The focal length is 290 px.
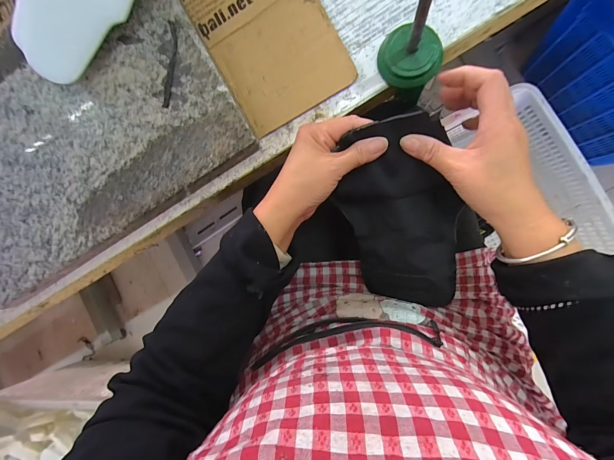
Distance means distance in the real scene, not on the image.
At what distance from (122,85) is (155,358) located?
11.74 inches

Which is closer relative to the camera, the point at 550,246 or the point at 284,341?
the point at 550,246

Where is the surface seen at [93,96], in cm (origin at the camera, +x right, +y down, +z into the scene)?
(-25.2, -15.8, 34.5)

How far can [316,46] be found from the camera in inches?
12.52

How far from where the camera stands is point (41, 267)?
360 mm

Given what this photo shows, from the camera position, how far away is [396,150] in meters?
0.292

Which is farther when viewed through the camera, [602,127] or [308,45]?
[602,127]

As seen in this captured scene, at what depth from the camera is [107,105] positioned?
34.1cm

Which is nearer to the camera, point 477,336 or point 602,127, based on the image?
point 477,336

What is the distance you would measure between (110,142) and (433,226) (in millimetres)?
381

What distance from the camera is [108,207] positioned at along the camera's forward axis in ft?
1.119

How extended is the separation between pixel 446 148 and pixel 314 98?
0.148 m

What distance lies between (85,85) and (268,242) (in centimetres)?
29.9

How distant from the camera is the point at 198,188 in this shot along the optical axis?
1.104ft

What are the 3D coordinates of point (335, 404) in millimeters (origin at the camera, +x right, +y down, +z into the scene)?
(17, 103, 173)

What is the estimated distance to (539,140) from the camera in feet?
2.568

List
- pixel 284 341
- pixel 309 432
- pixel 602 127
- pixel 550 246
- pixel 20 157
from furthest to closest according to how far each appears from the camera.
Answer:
1. pixel 602 127
2. pixel 20 157
3. pixel 284 341
4. pixel 550 246
5. pixel 309 432

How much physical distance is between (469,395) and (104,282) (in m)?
1.371

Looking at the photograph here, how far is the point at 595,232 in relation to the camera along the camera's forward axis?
0.762 m

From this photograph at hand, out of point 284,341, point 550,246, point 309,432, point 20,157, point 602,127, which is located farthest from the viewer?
point 602,127

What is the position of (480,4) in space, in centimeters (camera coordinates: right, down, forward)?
(17.2, -22.4, 29.1)

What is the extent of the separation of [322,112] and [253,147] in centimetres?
8.4

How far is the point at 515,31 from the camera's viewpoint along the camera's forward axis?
0.953 meters
